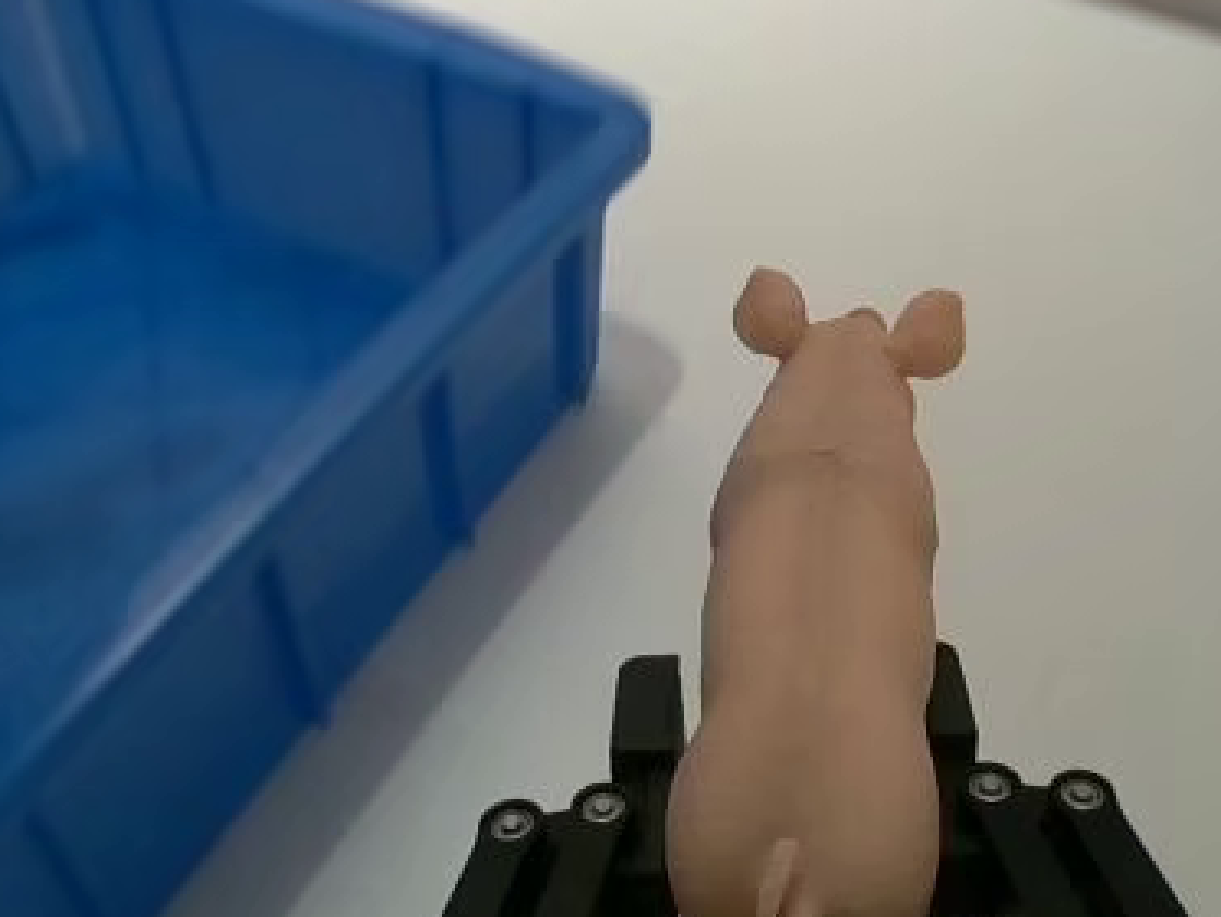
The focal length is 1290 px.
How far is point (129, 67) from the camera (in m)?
0.311
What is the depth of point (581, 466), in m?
0.292
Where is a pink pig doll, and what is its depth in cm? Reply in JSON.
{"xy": [820, 597], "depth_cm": 15.0}
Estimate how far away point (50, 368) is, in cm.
28.9
